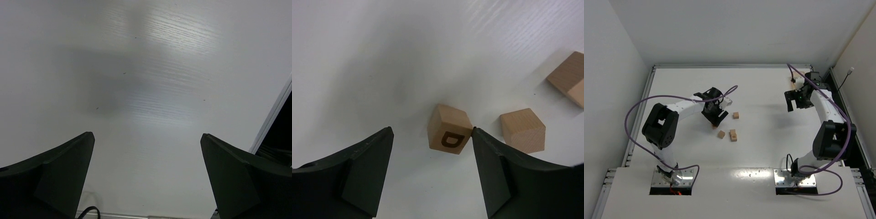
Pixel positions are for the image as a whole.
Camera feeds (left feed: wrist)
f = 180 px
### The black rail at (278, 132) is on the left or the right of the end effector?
Right

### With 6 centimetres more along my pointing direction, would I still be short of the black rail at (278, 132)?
Yes

